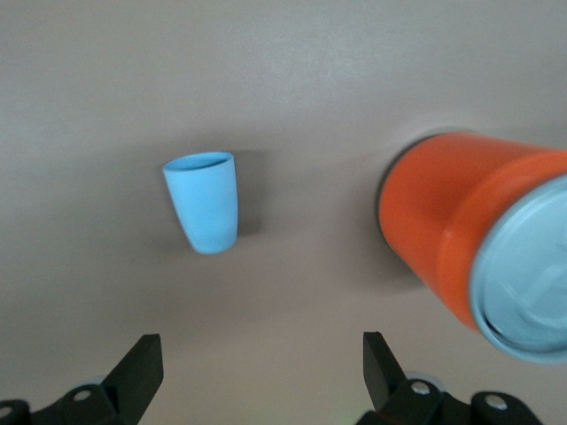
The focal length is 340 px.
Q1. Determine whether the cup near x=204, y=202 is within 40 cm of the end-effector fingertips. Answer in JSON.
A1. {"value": true}

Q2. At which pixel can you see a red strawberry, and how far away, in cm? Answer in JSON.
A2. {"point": null, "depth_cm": null}

